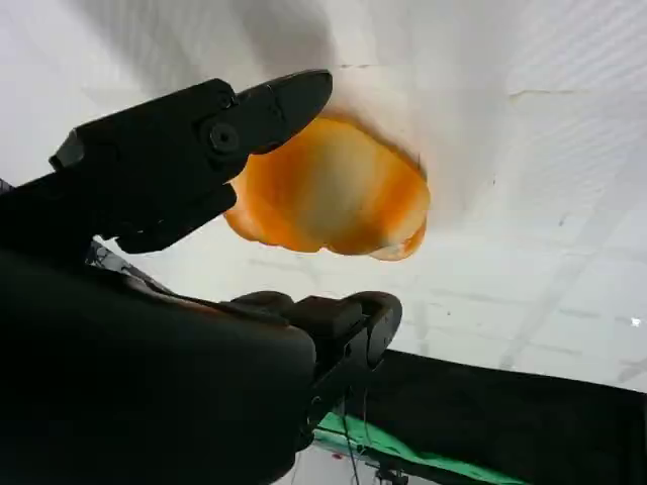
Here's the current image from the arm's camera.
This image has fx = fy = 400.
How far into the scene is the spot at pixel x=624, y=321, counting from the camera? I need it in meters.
roughly 0.263 metres
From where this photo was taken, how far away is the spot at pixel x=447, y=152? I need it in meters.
roughly 0.174 metres
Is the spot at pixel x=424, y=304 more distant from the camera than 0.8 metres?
no
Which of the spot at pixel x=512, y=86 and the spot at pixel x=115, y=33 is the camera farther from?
the spot at pixel x=115, y=33
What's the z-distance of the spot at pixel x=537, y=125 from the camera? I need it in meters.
roughly 0.148 metres
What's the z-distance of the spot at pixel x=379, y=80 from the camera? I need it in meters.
roughly 0.152 metres
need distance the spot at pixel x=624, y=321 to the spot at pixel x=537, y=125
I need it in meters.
roughly 0.193 metres
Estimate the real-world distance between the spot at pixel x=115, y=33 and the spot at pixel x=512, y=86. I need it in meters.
roughly 0.169 metres
